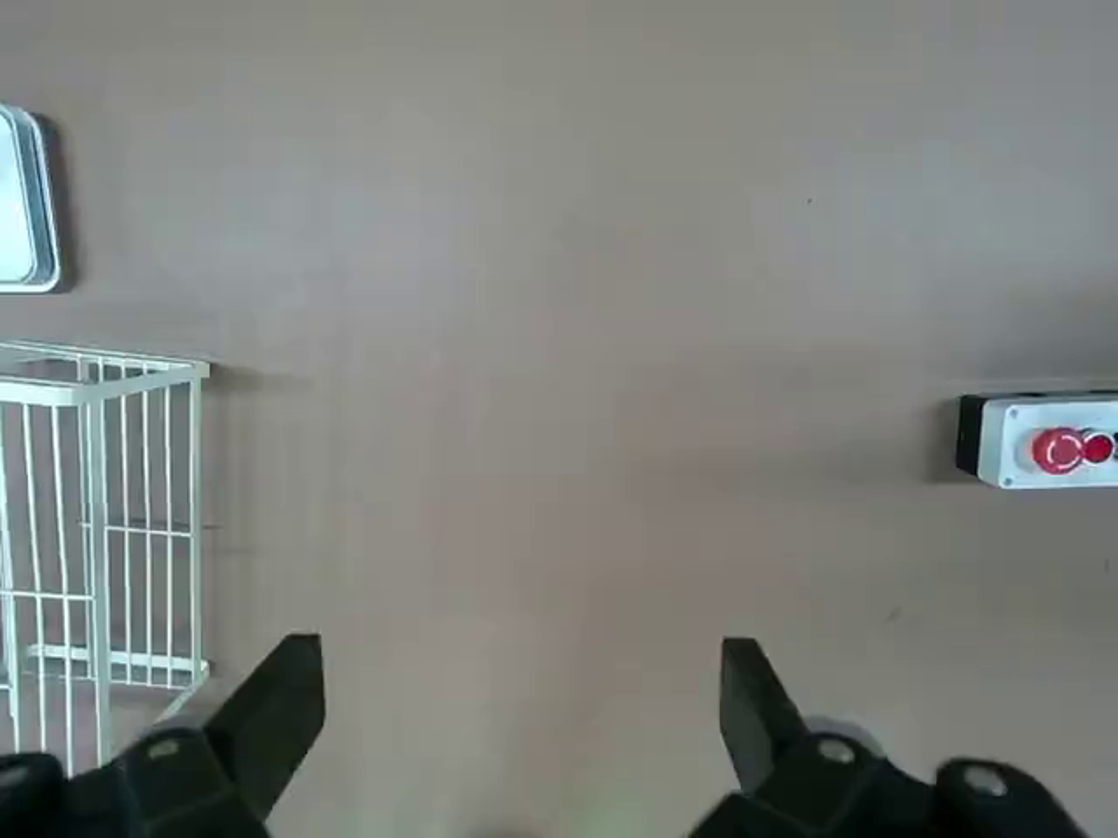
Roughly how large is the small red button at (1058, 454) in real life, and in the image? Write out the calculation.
True size ≈ 3.7 cm
Edges: (1058, 428), (1058, 473)
Size in the image = 473 - 428 = 45 px
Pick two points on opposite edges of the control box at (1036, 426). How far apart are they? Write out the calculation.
True size ≈ 7.8 cm
Edges: (1036, 393), (1036, 487)
Size in the image = 487 - 393 = 94 px
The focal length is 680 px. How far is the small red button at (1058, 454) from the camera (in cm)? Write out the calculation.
Distance from the camera = focal length * true size / size in the image = 680 * 3.7 / 45 = 55.9 cm
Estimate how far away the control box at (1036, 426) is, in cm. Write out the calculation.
Distance from the camera = focal length * true size / size in the image = 680 * 7.8 / 94 = 56.4 cm
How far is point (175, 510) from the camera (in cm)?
63.0
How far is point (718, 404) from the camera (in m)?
0.611
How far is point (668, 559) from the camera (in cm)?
63.9
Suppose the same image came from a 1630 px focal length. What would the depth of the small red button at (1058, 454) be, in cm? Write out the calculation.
Distance from the camera = focal length * true size / size in the image = 1630 * 3.7 / 45 = 134.0 cm
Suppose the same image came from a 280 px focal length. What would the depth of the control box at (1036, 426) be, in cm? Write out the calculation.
Distance from the camera = focal length * true size / size in the image = 280 * 7.8 / 94 = 23.2 cm
